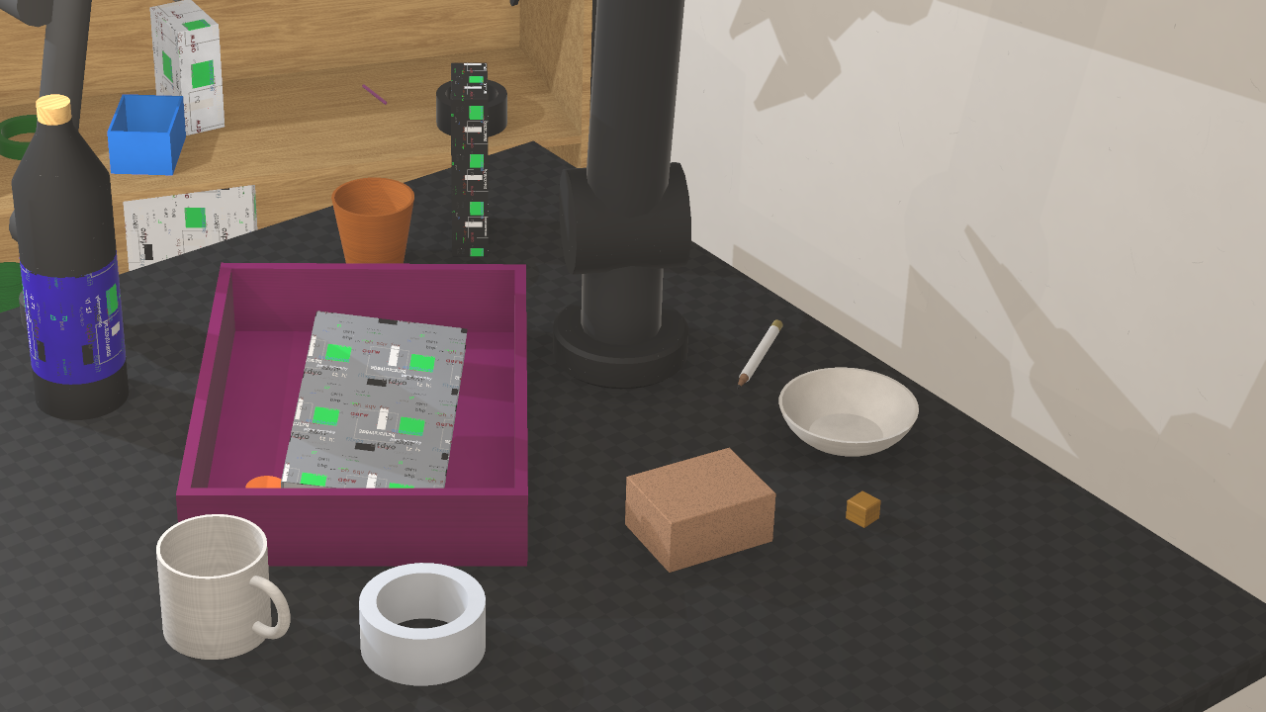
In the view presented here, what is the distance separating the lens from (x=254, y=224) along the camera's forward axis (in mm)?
3781

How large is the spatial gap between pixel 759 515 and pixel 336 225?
711 millimetres

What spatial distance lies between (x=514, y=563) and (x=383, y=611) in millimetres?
146

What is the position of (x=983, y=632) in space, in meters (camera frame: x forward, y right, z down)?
(2.191, 0.298, 0.235)

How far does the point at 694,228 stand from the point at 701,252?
0.374 metres

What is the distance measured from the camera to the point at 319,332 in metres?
2.379

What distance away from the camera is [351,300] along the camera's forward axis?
255.3 centimetres

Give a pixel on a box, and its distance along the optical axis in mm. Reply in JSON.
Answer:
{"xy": [699, 509], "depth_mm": 2240}

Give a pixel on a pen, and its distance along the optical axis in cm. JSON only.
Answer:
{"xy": [760, 352], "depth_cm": 254.7}

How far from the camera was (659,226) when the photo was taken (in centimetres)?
243.1

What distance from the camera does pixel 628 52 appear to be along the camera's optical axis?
90.55 inches

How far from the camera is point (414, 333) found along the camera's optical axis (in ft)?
7.843

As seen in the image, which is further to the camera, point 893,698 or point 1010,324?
point 1010,324

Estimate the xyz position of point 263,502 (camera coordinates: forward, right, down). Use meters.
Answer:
(2.206, -0.316, 0.126)

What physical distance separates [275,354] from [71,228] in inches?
11.17

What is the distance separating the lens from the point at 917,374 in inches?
112.35

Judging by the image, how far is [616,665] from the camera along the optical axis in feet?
7.017

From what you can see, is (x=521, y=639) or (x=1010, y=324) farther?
(x=1010, y=324)

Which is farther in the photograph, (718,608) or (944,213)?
(944,213)
